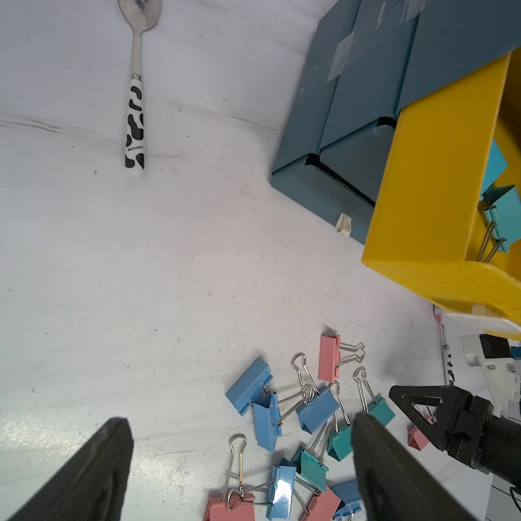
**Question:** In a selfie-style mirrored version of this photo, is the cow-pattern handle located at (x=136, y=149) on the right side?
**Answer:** Yes

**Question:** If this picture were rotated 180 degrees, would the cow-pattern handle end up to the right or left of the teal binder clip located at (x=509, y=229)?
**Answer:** Right

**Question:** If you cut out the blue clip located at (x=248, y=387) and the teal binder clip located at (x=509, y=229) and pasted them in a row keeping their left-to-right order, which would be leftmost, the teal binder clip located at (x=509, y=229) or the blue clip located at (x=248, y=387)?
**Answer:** The blue clip

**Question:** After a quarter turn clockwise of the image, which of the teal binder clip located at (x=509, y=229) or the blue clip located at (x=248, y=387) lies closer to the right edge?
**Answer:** The teal binder clip

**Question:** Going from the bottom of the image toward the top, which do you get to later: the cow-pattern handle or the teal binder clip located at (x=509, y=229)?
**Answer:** The cow-pattern handle

